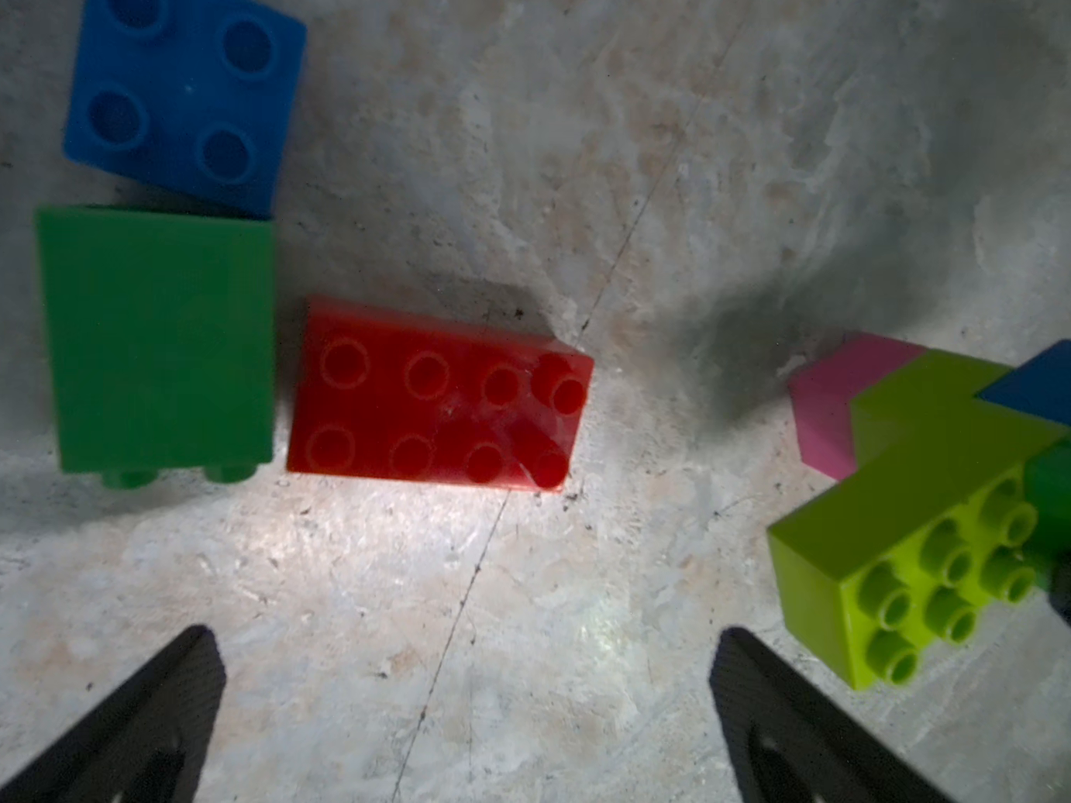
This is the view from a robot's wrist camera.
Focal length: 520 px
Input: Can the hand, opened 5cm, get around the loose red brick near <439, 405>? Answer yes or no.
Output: Yes
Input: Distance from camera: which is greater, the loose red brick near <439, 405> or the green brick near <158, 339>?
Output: The loose red brick
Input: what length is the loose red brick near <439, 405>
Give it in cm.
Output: 6.2cm
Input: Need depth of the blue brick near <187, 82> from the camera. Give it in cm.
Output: 8.4cm
